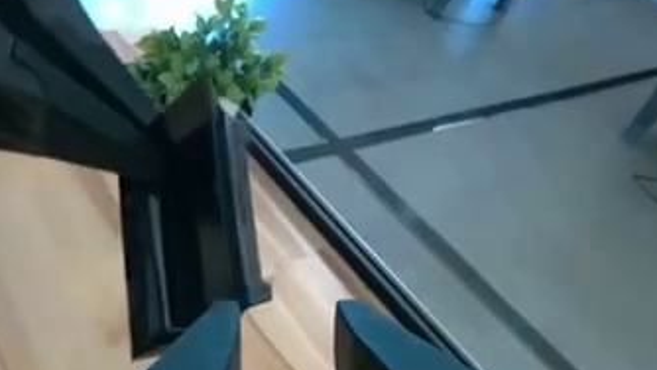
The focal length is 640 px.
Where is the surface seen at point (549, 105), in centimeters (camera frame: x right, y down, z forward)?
(101.0, -36.4, 316.2)

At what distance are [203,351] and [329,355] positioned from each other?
0.515 m

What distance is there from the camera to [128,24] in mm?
2621

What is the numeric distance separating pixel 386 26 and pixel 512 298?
5.660ft

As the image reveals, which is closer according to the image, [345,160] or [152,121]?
[152,121]

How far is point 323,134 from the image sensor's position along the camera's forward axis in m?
2.417

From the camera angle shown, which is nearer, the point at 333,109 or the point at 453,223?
the point at 453,223

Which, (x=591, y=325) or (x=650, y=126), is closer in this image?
(x=591, y=325)

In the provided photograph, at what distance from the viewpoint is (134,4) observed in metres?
2.760

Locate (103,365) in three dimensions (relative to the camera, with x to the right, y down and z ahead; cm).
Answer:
(-18.4, 14.7, 49.8)

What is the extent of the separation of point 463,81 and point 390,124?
64.2 centimetres

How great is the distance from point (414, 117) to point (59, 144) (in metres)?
2.586

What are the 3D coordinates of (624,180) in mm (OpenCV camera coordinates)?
(1206, -14, 2827)

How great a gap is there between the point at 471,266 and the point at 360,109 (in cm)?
84.4

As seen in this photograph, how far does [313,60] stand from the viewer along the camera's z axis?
2843 mm

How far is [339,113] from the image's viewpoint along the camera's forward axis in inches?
101.32

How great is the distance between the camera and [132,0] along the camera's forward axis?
278.6 centimetres

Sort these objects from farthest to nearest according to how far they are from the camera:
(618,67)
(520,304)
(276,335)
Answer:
(618,67)
(520,304)
(276,335)

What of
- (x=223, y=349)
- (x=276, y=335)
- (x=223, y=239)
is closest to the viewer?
(x=223, y=349)

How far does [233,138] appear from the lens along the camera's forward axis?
0.161m

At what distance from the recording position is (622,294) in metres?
2.236

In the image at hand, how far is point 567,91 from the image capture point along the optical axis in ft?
10.940

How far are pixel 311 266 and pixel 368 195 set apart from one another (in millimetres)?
1572
